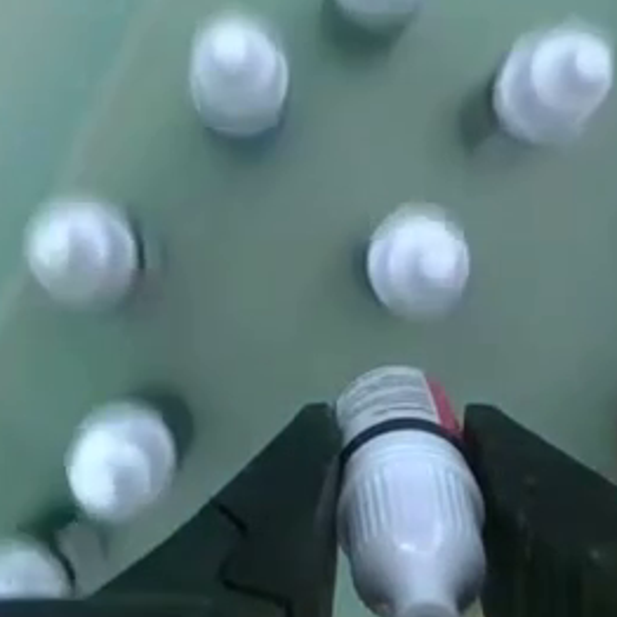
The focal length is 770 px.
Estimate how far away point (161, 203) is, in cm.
16.8
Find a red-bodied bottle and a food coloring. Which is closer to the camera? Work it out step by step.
Red-bodied bottle: pixel (401, 498), depth ≈ 8.4 cm
Food coloring: pixel (420, 262), depth ≈ 12.9 cm
Comparison: 8.4 < 12.9
Answer: red-bodied bottle
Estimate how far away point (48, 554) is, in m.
0.14
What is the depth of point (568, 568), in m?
0.07
